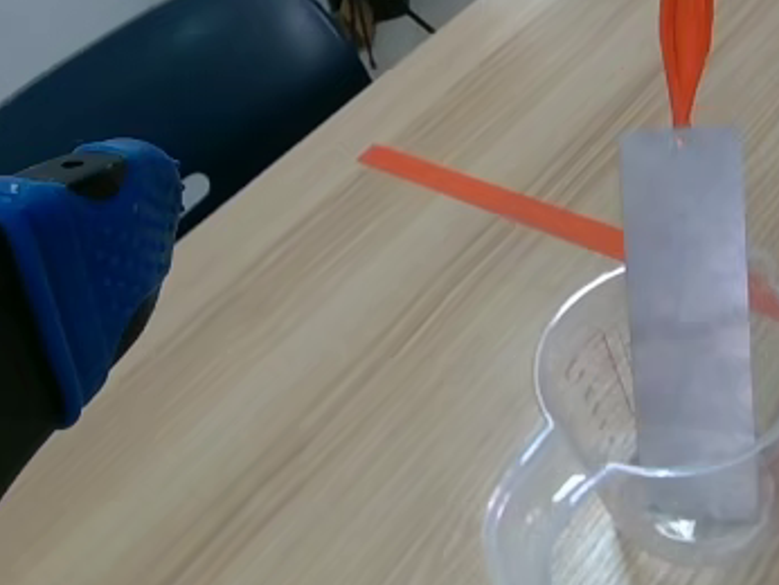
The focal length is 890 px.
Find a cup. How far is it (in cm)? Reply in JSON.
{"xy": [581, 457], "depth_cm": 29.1}
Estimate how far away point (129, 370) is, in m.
0.507
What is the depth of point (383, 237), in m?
0.532
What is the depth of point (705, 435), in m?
0.329
